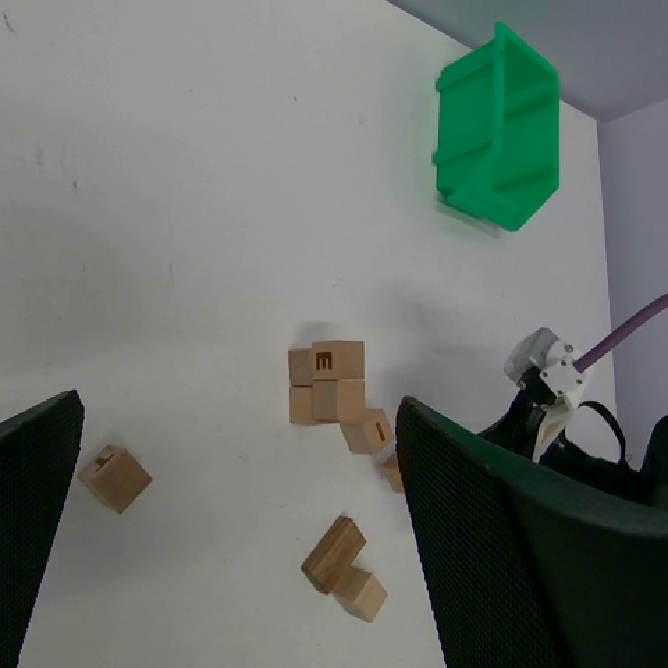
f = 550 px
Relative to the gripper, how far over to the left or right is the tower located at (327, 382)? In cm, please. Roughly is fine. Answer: right 6 cm
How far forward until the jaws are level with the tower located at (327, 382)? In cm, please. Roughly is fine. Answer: 16 cm
